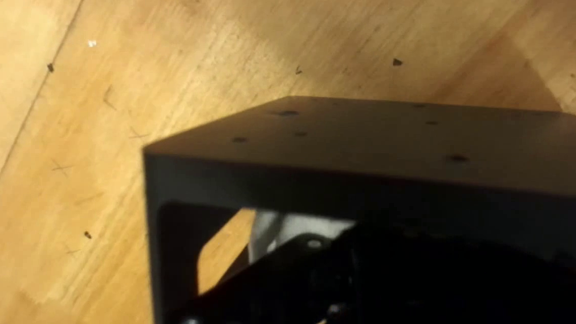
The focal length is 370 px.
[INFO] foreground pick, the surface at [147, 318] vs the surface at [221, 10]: The surface at [221, 10]
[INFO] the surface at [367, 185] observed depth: 3.6 in
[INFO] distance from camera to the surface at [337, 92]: 7.8 in
